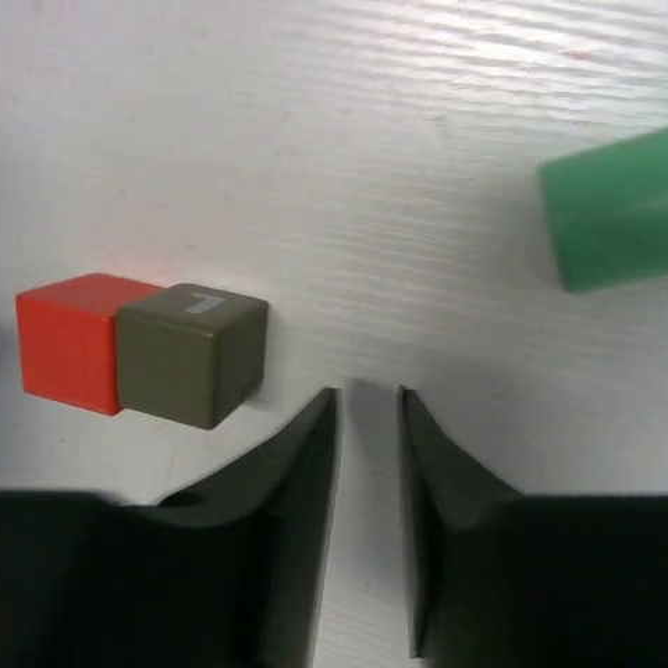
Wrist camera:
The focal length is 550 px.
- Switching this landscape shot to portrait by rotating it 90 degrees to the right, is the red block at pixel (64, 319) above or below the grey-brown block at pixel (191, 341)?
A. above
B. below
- A
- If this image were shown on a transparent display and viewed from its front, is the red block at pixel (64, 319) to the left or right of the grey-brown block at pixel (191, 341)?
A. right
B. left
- B
